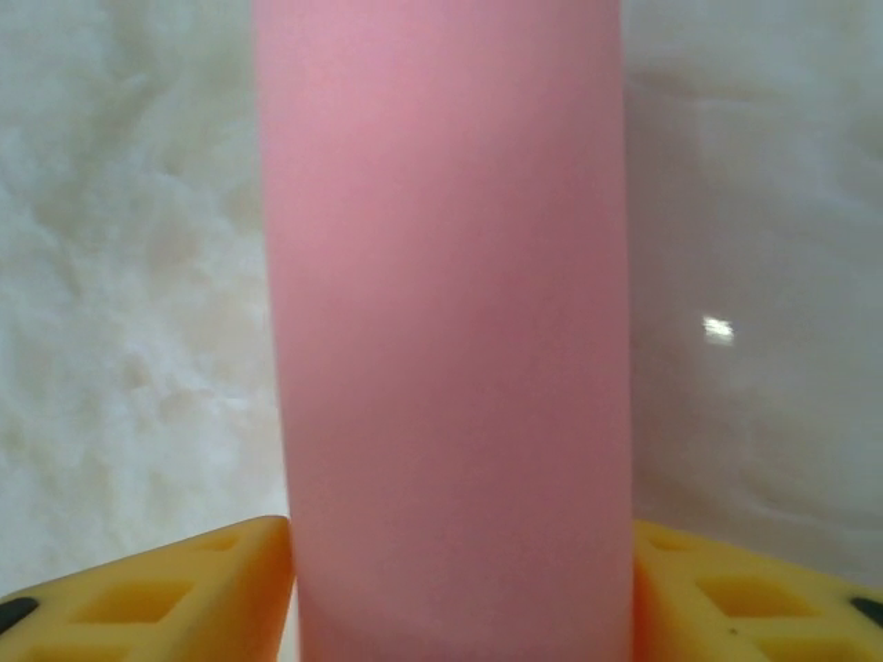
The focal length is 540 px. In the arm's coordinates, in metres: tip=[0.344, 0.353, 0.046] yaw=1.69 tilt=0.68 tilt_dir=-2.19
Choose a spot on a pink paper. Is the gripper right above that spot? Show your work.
Pink paper: pixel (443, 134)
Going straight down, the gripper lands at: (445, 541)
Error right in the image ≈ 0.013 m
Error up in the image ≈ 0.060 m
Image right, in the arm's axes = (cos(yaw), sin(yaw)) = (cos(1.69), sin(1.69)) = (-0.119, 0.993)
Image up, in the arm's axes = (-sin(yaw), cos(yaw)) = (-0.993, -0.119)
Move = error right · image right + error up · image up = 0.013 · (-0.119, 0.993) + 0.060 · (-0.993, -0.119) = (-0.061, 0.006) m
Goal = tip + move = (0.344, 0.353) + (-0.061, 0.006) = (0.283, 0.359) m
Length of the move = √((-0.061)² + 0.006²) = 0.061 m
Lined up (within 0.02 m)? 0.061 ≥ 0.02, so no
